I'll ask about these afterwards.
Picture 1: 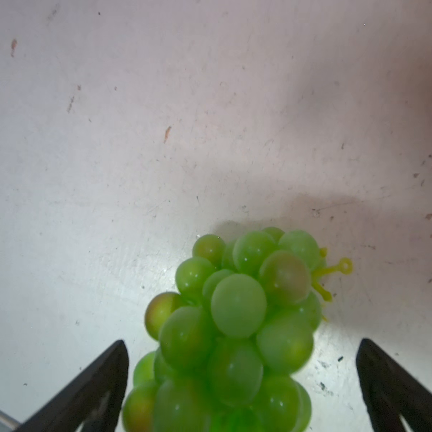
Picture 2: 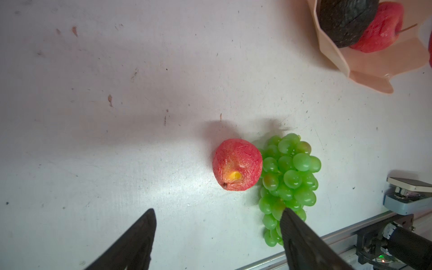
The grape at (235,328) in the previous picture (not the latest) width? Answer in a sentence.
For the grape at (235,328) in the previous picture (not the latest), the width is 1.7 centimeters.
